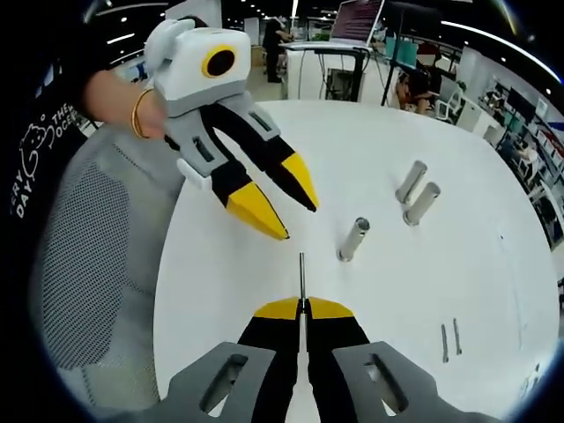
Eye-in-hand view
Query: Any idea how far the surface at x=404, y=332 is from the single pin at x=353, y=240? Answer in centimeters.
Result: 11.9 centimeters.
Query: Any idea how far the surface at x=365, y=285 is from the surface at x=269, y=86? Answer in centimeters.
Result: 328.6 centimeters.
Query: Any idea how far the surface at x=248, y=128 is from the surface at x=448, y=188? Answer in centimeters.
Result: 35.5 centimeters.
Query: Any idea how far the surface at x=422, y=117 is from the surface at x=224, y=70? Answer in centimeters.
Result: 64.9 centimeters.
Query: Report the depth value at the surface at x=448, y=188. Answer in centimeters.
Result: 26.2 centimeters.
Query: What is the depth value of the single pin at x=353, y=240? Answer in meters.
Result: 0.155 meters.
